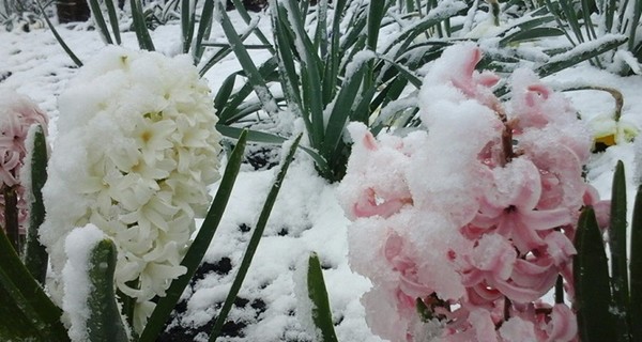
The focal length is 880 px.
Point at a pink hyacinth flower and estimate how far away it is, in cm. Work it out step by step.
Pixel: (519, 207)
Endpoints: (505, 167), (534, 248)
Size in the image = √((534 − 505)² + (248 − 167)²) = 86 px
Physical size ≈ 3.5 cm
Depth = focal length × physical size ÷ size in the image = 880 × 3.5 ÷ 86 = 35.8 cm
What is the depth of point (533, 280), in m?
0.360
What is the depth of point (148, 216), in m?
0.452
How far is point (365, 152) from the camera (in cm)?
40.6
